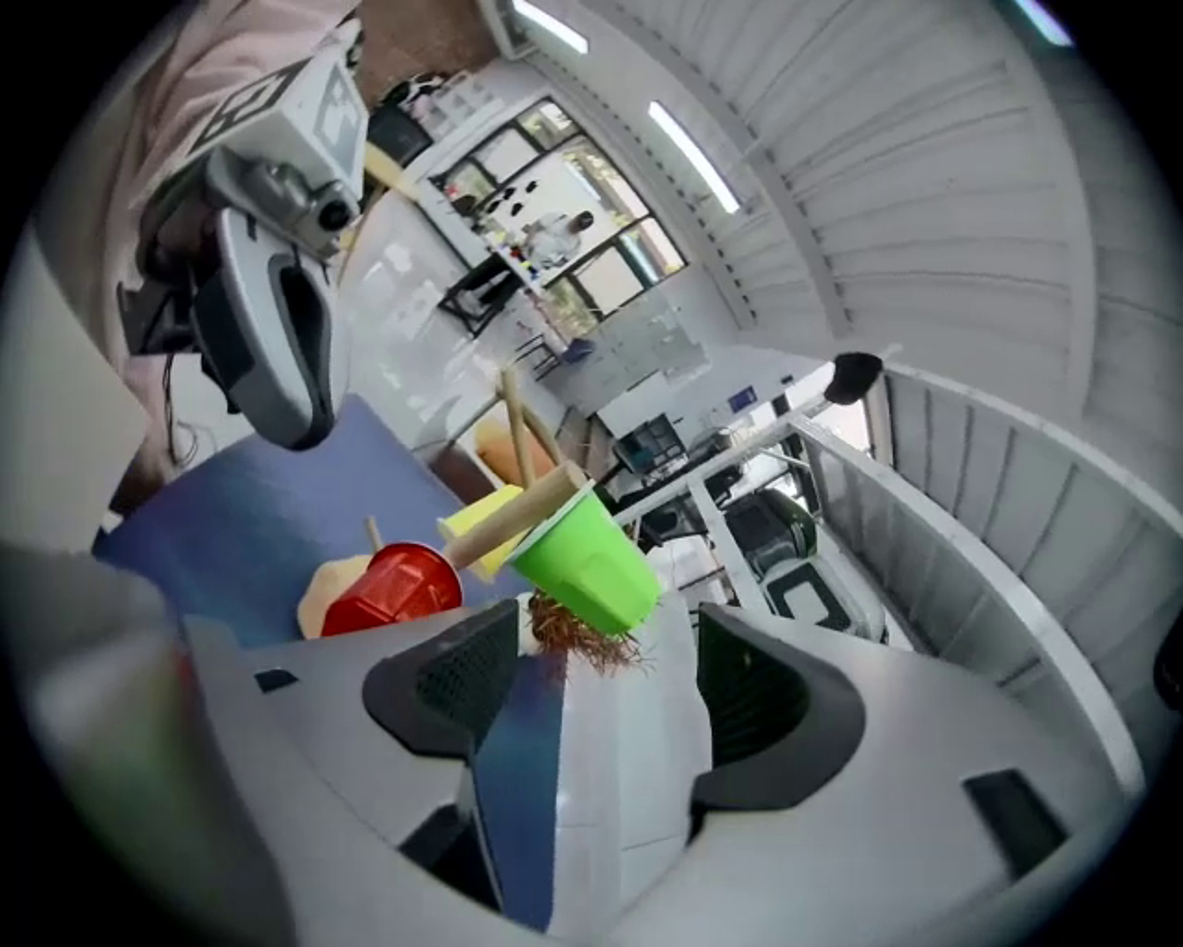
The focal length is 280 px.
1. check: width of the green cup at 577,557 < 100 mm?
yes
